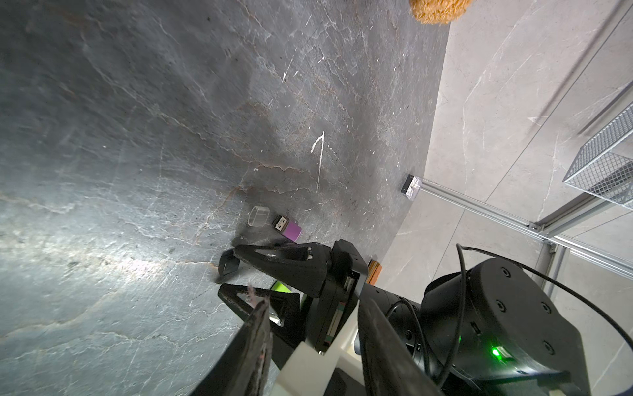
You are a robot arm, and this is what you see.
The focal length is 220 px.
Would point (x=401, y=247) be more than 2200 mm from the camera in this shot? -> No.
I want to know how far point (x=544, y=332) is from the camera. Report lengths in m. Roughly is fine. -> Approx. 0.14 m.
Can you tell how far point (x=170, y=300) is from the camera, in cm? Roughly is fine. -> Approx. 16 cm.
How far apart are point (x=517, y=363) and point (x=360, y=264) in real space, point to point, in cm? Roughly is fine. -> Approx. 11 cm.
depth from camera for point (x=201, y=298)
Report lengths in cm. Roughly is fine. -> Approx. 18 cm.
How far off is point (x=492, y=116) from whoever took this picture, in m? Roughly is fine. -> Approx. 0.56 m.
